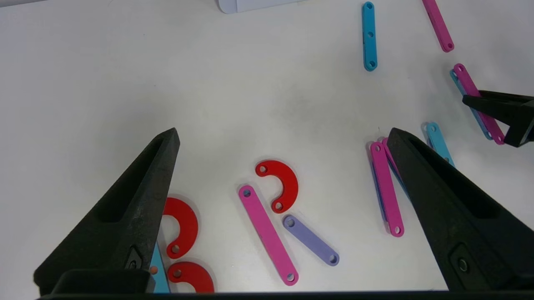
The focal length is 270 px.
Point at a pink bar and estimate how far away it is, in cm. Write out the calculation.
Pixel: (273, 245)
Endpoints: (242, 186), (293, 284)
Apparent span = √((293 - 242)² + (284 - 186)²) = 110 px
True span ≈ 13.2 cm
Distance = focal length × true span / apparent span = 270 × 13.2 / 110 = 32.4 cm
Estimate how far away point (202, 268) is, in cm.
30.6
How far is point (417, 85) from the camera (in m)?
0.423
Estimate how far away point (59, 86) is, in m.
0.328
